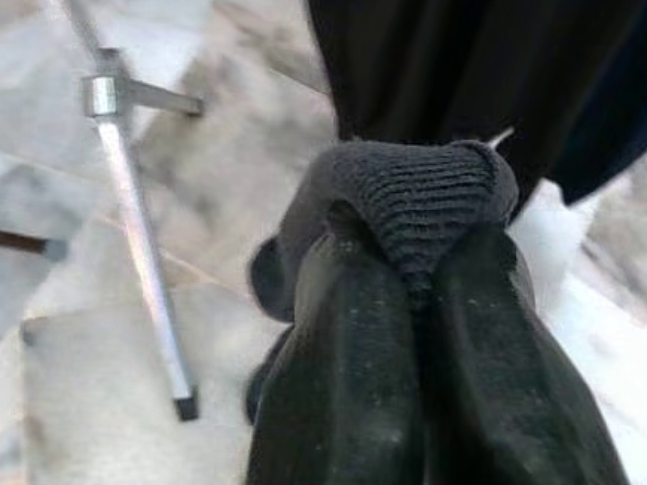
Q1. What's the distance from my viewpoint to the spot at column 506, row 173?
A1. 0.082 m

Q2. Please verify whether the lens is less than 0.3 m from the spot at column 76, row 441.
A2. No

